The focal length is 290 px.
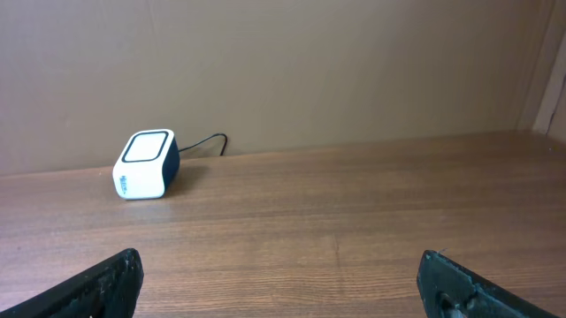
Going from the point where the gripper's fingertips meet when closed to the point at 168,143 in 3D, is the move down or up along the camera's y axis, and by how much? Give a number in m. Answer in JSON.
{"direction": "up", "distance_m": 0.061}

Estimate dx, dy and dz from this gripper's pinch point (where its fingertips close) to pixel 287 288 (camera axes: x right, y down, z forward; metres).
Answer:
(0.008, 0.105, 0.212)

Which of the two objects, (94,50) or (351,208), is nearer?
(351,208)

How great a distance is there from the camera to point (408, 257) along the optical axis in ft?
1.084

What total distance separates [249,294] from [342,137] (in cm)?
41.4

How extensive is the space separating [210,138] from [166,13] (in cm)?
25.3

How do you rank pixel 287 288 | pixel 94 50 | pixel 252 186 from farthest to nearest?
pixel 94 50 > pixel 252 186 > pixel 287 288

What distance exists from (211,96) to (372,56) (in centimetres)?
33.2

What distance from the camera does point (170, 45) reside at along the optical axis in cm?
55.0

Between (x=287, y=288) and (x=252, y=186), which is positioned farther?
(x=252, y=186)

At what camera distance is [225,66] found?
22.31 inches

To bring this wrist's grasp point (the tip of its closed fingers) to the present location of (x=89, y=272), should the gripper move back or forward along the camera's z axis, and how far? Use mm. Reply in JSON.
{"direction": "back", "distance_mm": 21}

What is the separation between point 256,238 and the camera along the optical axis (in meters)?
0.383

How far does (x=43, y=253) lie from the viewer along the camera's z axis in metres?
0.393

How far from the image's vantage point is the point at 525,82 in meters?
0.580

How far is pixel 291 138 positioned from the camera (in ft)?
2.068

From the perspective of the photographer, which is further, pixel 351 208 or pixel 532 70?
pixel 532 70

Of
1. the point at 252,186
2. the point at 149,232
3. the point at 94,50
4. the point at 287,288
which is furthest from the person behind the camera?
the point at 94,50

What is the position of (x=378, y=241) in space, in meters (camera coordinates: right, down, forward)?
(0.122, 0.105, 0.358)

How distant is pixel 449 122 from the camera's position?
0.616 meters

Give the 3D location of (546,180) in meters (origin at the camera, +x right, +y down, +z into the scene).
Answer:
(0.416, 0.035, 0.445)

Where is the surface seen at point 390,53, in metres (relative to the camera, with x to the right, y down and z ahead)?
(0.215, -0.204, 0.557)

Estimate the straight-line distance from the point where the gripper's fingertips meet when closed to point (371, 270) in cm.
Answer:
26.2

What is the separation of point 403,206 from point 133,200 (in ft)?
1.452

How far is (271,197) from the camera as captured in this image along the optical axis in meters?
0.470

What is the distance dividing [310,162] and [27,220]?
0.502m

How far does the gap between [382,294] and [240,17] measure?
0.499 m
